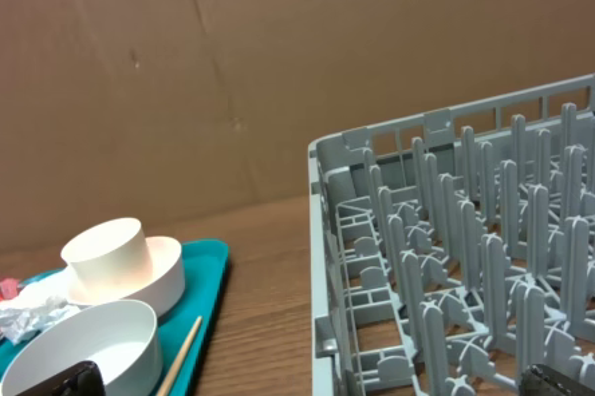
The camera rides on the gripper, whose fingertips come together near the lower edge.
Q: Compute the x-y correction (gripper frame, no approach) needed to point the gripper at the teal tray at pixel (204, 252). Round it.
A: left: 13 cm; down: 17 cm
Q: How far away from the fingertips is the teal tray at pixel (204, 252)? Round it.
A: approx. 45 cm
